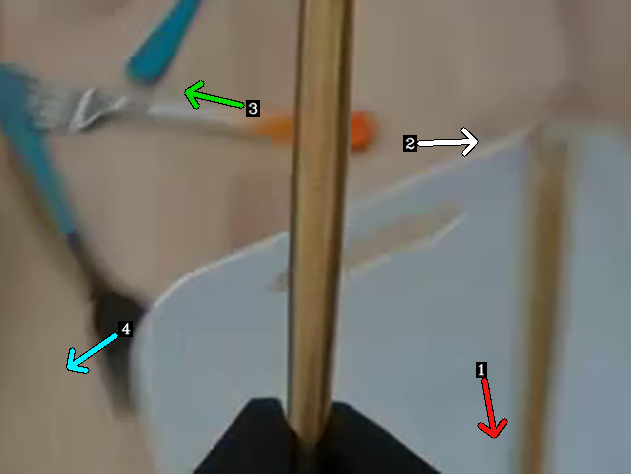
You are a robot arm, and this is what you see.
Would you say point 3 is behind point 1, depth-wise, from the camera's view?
Yes
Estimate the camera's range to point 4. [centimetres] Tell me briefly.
29.7cm.
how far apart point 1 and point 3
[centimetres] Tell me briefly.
Roughly 19.3cm in a straight line.
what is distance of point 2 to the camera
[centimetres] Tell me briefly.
Its depth is about 31.5cm.
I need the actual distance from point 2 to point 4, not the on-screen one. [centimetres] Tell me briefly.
roughly 17.8cm
